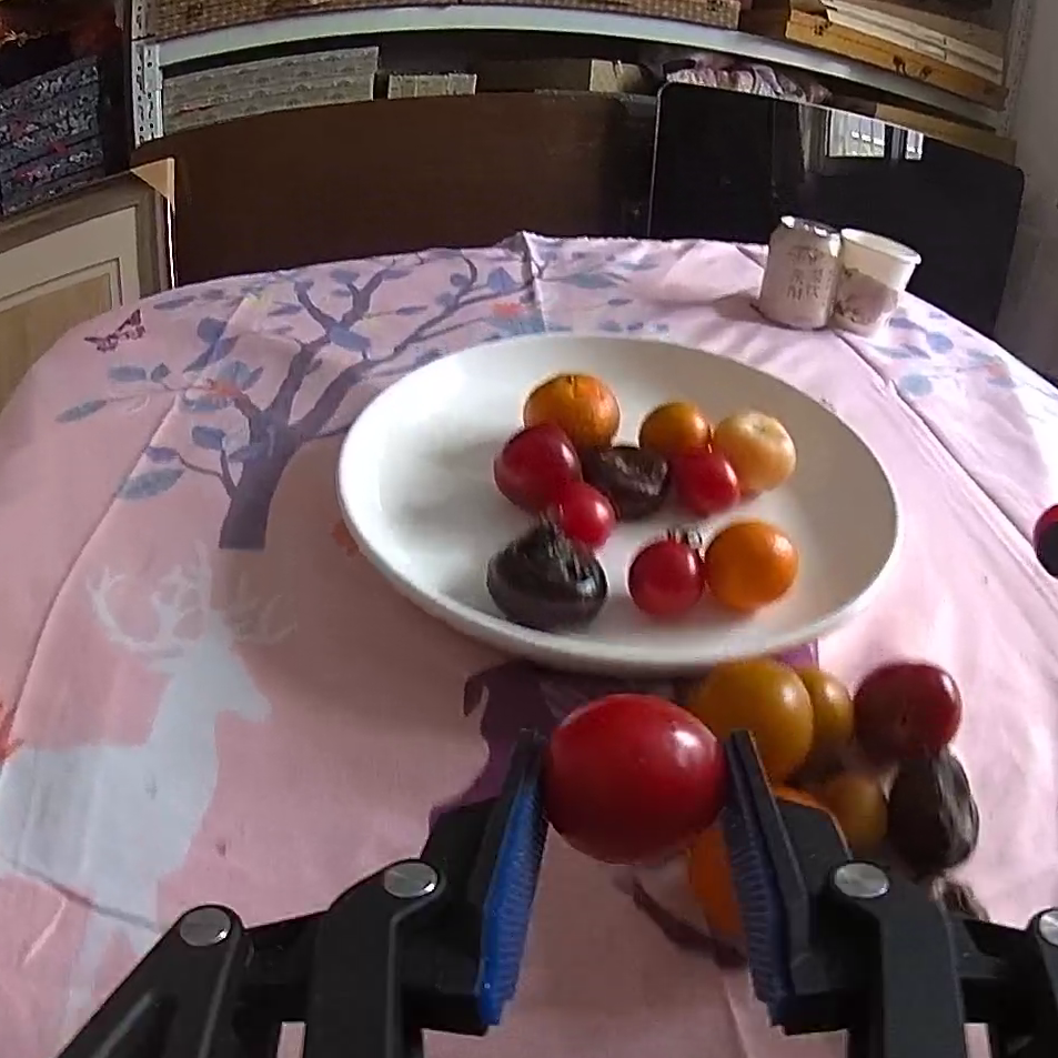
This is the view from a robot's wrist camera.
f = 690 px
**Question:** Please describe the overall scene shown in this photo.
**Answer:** A black gripper with blue-lined jaws holds a small red fruit above a table covered with a pink cloth patterned with trees and deer. A white plate bearing red, orange and dark round items stands in the middle, with more such items on the cloth near the gripper. A can and a cup sit at the far side of the table, and shelves are visible in the background.

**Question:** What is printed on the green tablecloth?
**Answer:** The tablecloth is pink; its print includes trees and deer.

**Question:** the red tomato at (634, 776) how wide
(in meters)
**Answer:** 0.029 meters

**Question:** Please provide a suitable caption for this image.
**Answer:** A gripper holds a small red fruit in front of a plate of assorted produce.

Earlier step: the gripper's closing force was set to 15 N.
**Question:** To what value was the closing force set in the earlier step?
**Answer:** The closing force was set to 15 N.

